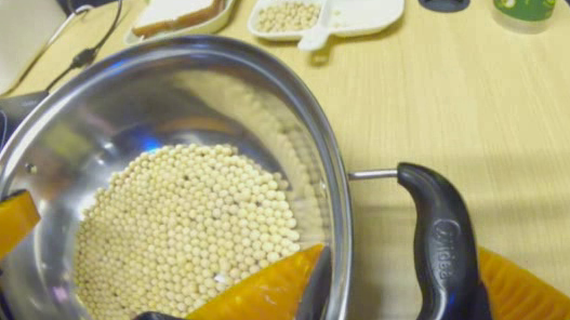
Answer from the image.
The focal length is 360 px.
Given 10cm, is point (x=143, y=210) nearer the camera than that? No
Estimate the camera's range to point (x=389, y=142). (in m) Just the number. 0.235
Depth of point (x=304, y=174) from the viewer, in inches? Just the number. 7.3
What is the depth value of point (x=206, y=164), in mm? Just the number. 240
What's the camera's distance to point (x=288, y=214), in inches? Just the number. 7.9
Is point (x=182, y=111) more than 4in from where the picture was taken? Yes
